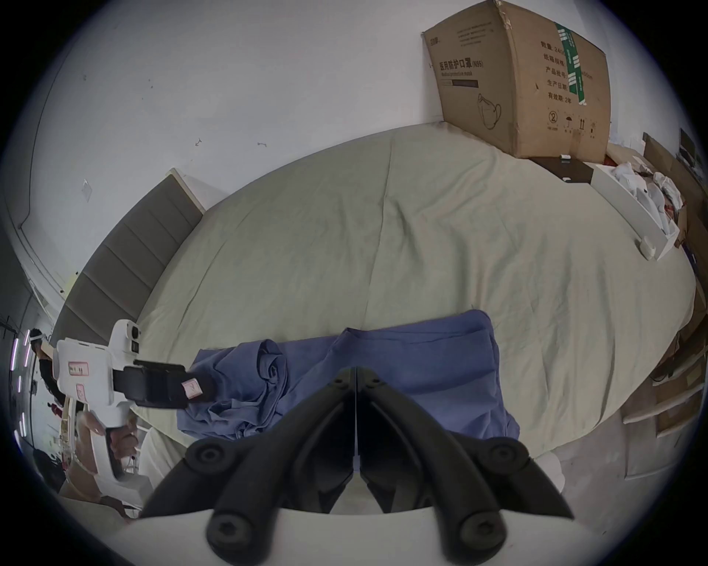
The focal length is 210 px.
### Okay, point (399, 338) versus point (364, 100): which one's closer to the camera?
Point (399, 338).

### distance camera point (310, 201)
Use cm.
52.3 centimeters.

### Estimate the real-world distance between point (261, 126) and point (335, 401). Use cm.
119.0 centimeters.

